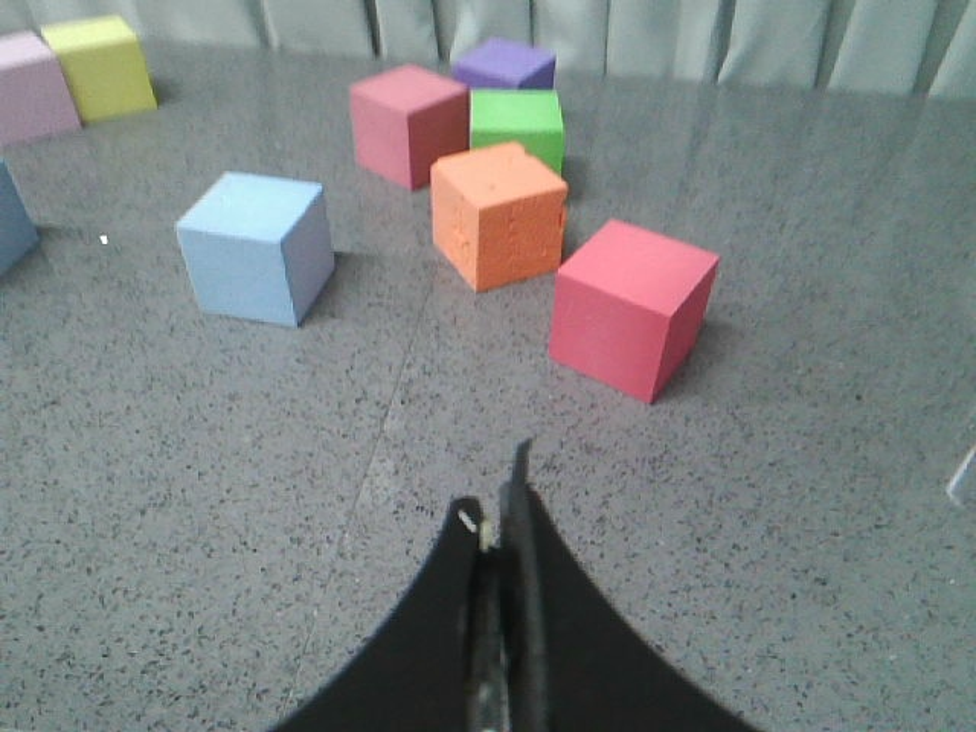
Would lining up on the smoother blue block mean heading right?
Answer: No.
Along the gripper's axis, how far is the smoother blue block ahead of the jaws?
Answer: 28.7 cm.
